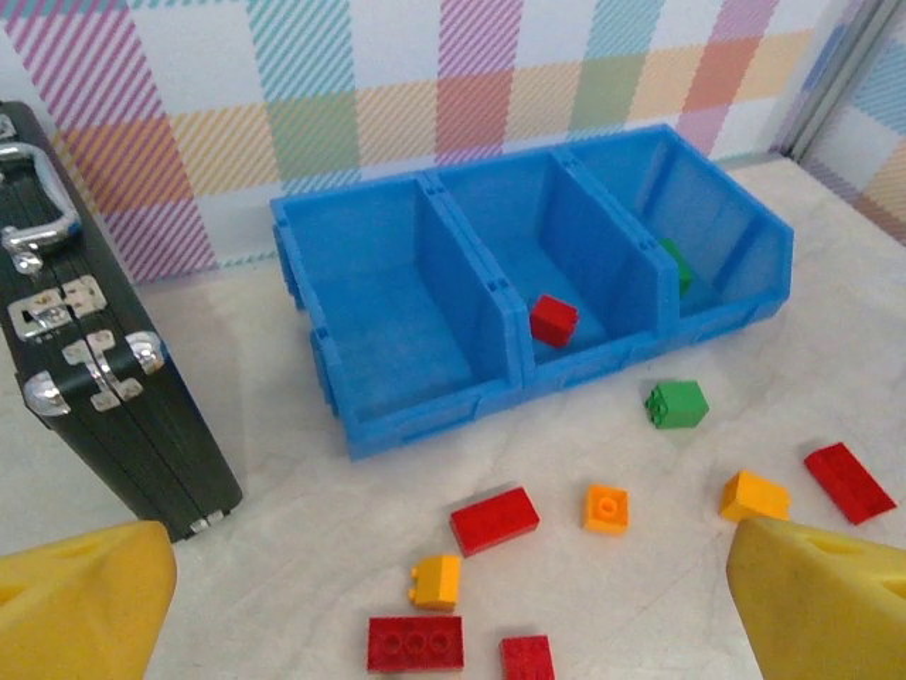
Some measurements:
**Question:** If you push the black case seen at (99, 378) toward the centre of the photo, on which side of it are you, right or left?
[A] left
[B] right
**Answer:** [A]

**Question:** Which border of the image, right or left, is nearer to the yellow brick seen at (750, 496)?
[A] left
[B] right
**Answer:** [B]

